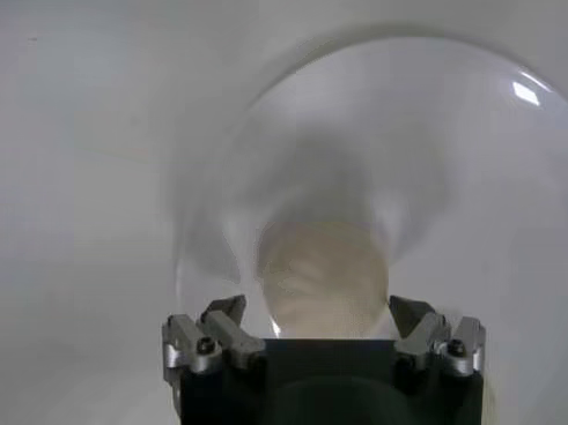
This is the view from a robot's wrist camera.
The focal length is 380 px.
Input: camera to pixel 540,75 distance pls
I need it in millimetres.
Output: Estimated at 274 mm.
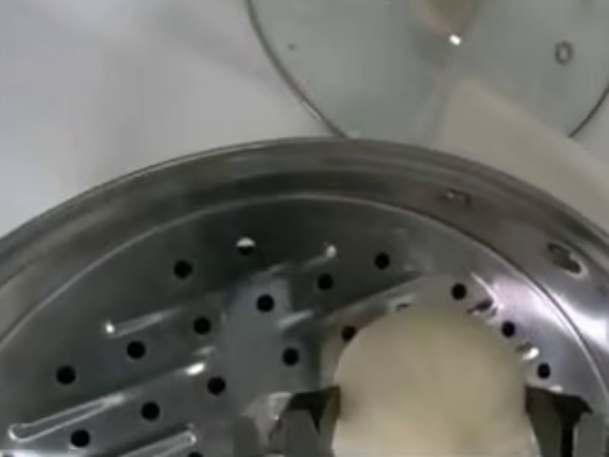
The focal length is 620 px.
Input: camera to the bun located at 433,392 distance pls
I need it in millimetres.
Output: Estimated at 224 mm.
